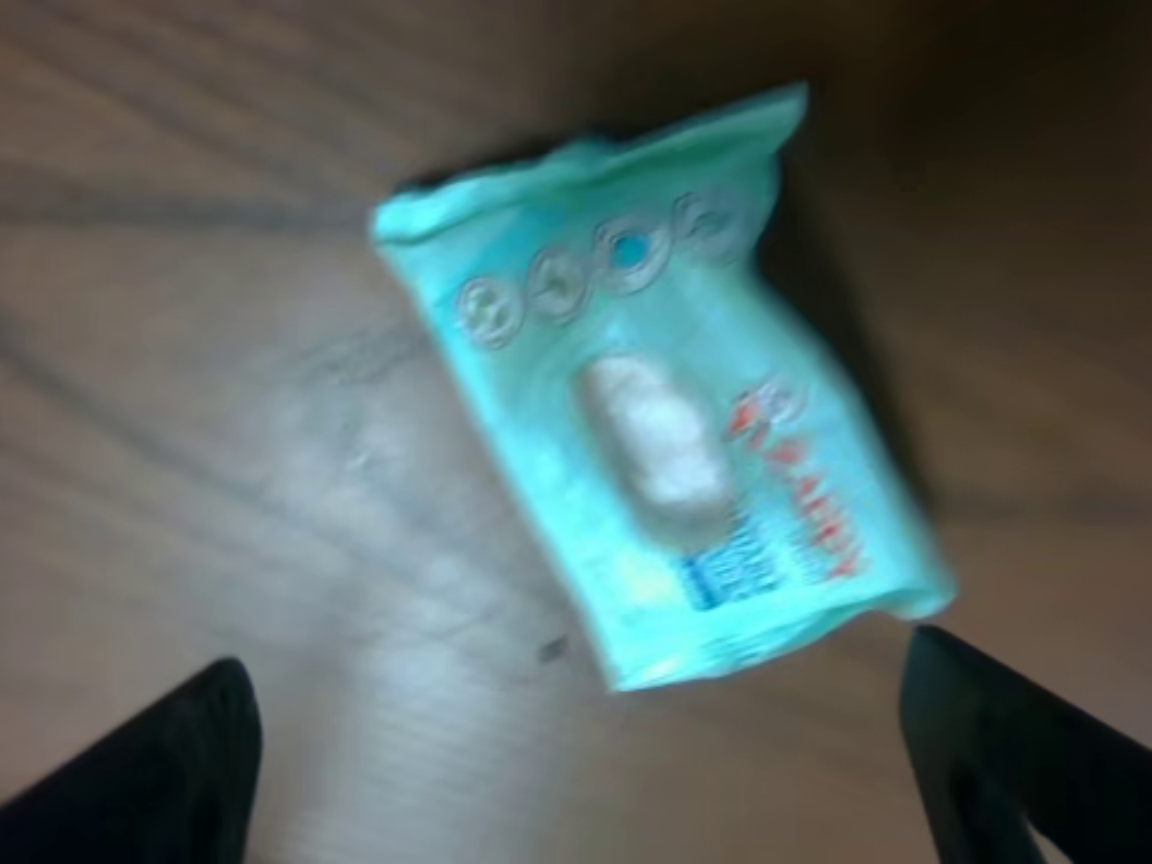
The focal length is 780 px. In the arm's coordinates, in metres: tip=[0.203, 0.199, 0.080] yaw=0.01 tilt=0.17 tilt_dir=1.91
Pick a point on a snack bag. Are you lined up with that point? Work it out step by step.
Snack bag: at (670, 416)
Where the gripper would land: (578, 510)
Error right in the image ≈ 0.017 m
Error up in the image ≈ 0.021 m
Image right, in the arm's axes = (cos(yaw), sin(yaw)) = (cos(0.01), sin(0.01)) = (1.000, 0.010)
Image up, in the arm's axes = (-sin(yaw), cos(yaw)) = (-0.010, 1.000)
Move = error right × image right + error up × image up = 0.017 × (1.000, 0.010) + 0.021 × (-0.010, 1.000) = (0.017, 0.021) m
Target = tip + move = (0.203, 0.199) + (0.017, 0.021) = (0.220, 0.220) m
Distance to move = √(0.017² + 0.021²) = 0.027 m
Lined up (within 0.02 m)? 0.027 ≥ 0.02, so no
